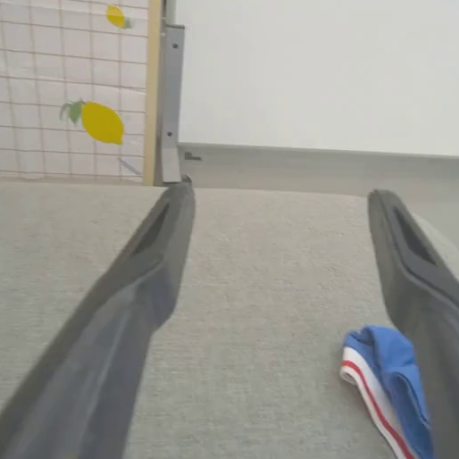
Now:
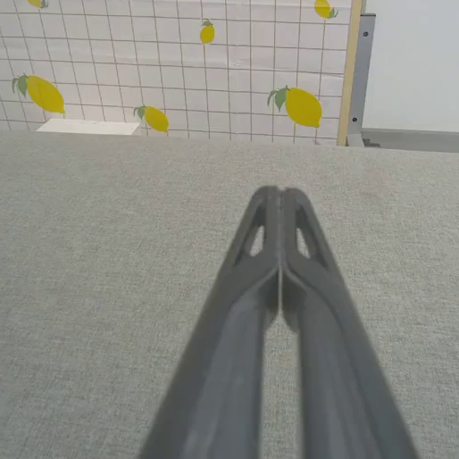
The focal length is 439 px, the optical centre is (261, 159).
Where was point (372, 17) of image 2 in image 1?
[181, 29]
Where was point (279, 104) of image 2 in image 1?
[75, 119]
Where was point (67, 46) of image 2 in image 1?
out of view
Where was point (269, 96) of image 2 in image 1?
[61, 110]
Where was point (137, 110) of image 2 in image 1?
out of view
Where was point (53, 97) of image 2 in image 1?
out of view
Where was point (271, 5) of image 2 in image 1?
[56, 10]
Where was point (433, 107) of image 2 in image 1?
[248, 123]
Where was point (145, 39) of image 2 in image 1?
out of view
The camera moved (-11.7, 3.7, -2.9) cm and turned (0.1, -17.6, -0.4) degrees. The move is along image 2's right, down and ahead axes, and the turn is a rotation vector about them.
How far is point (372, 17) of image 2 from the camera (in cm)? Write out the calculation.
Match in image 1: (181, 29)
Lens distortion: small
With the camera's turn undone = (181, 29) rotated by (-0.1, 17.6, 0.4) degrees = (318, 31)
Shift in x = 318 - 372 = -54 px
Pixels from centre = 318 - 261 = 57 px
Depth = (focal length * move right - pixels from centre * move ahead) / shift = (439 * (-11.7) - 57 * (-2.9)) / (-54) = (-5136.3 - (-165.3)) / (-54) = -4971 / (-54) = 92.1 cm
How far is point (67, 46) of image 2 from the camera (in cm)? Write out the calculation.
Match in image 1: out of view, so can't triangulate
Depth by eye ~ 85.5 cm
